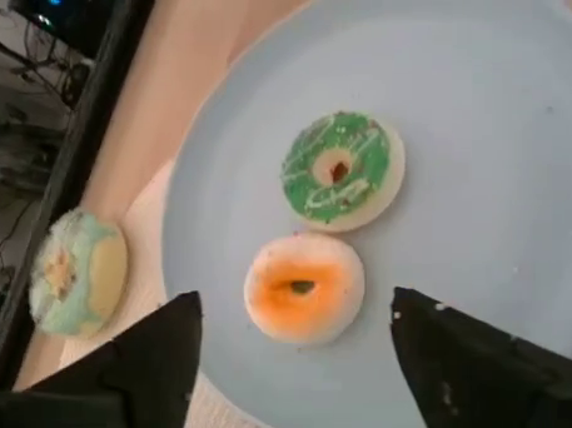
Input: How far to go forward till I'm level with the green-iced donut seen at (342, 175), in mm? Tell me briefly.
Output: The green-iced donut seen at (342, 175): 64 millimeters.
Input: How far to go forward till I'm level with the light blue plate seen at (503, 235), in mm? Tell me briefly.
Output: The light blue plate: 31 millimeters.
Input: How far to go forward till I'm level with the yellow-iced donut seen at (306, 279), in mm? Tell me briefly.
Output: The yellow-iced donut seen at (306, 279): 46 millimeters.
